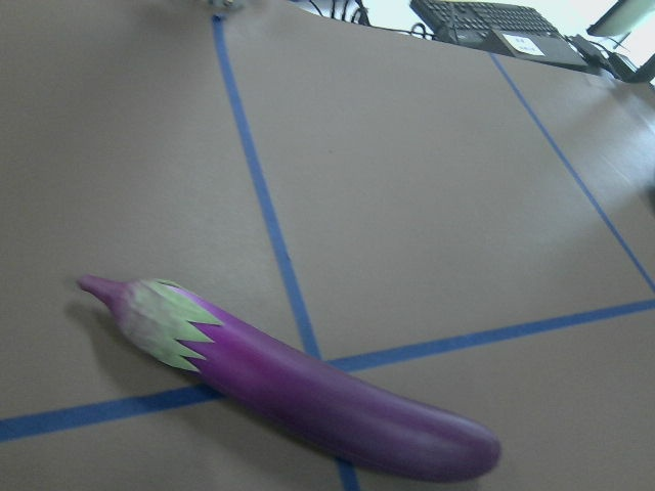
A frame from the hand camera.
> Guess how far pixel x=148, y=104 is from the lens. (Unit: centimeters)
34 cm.
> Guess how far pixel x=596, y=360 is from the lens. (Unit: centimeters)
39 cm.
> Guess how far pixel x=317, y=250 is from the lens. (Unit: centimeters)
33 cm.
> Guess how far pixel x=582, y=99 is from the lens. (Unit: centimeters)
69 cm.
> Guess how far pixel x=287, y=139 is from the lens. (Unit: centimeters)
38 cm.
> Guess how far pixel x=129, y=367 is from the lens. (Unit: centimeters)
24 cm.
